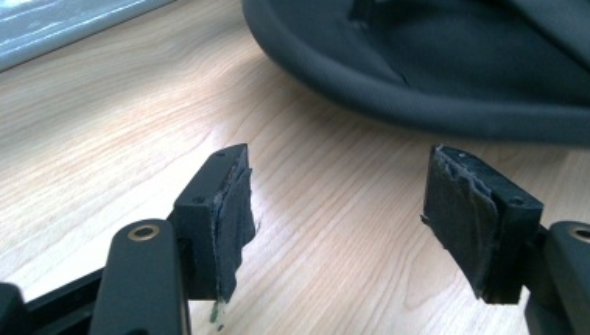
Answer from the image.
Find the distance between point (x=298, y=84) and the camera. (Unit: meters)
0.207 m

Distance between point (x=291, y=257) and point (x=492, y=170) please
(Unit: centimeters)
9.7 cm

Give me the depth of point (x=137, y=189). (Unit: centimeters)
15.3 cm

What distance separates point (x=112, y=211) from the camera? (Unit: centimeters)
14.6 cm

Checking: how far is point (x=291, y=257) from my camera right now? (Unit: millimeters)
156 mm

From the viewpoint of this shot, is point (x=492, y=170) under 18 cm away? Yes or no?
yes

